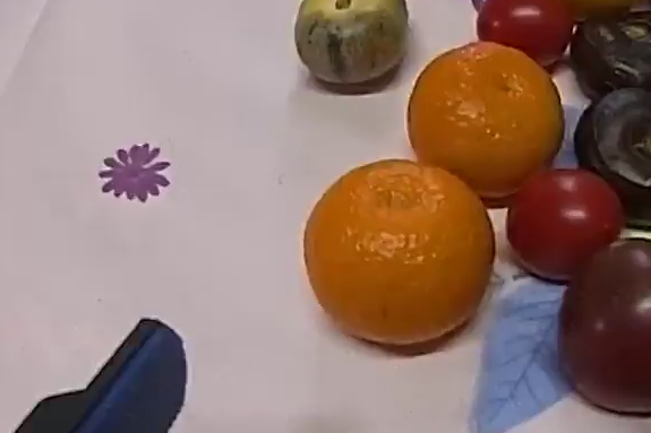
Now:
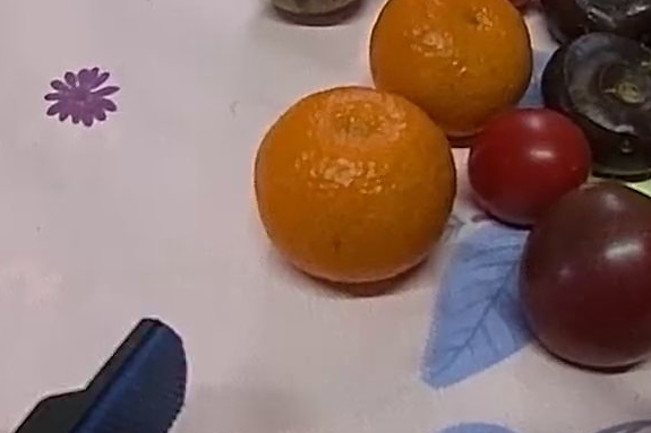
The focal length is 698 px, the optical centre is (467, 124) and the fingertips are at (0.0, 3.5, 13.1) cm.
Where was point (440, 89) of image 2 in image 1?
[476, 157]
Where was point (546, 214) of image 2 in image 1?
[581, 270]
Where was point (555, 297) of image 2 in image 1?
[591, 349]
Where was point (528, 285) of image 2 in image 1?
[566, 338]
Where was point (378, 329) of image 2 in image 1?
[427, 386]
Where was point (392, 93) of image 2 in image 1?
[429, 164]
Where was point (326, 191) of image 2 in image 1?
[371, 263]
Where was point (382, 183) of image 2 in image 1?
[423, 253]
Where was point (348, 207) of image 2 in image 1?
[393, 276]
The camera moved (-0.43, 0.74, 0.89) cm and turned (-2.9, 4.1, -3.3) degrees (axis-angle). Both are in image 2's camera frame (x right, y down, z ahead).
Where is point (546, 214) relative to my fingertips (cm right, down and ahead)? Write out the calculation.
In image 1: (581, 270)
Lens distortion: too large to triangulate
Depth ≈ 15.0 cm
Right of the camera = (x − centre x) × depth / focal length = (546 − 467) × 15.0 / 698 = 1.7 cm
Down from the camera = (y − centre y) × depth / focal length = (214 − 124) × 15.0 / 698 = 1.9 cm
From the fingertips = (right, down, depth) − fingertips = (1.7, 1.9, 15.0) − (0.0, 3.5, 13.1) = (1.7, -1.6, 1.9) cm
Would the fingertips close on that exact spot? no
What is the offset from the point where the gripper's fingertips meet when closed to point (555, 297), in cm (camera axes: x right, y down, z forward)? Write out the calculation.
In image 1: (591, 349)
Lens distortion: too large to triangulate
Depth ≈ 13.7 cm
Right of the camera = (x − centre x) × depth / focal length = (555 − 467) × 13.7 / 698 = 1.7 cm
Down from the camera = (y − centre y) × depth / focal length = (297 − 124) × 13.7 / 698 = 3.4 cm
From the fingertips = (right, down, depth) − fingertips = (1.7, 3.4, 13.7) − (0.0, 3.5, 13.1) = (1.7, -0.1, 0.6) cm
Would the fingertips close on that exact spot? maybe
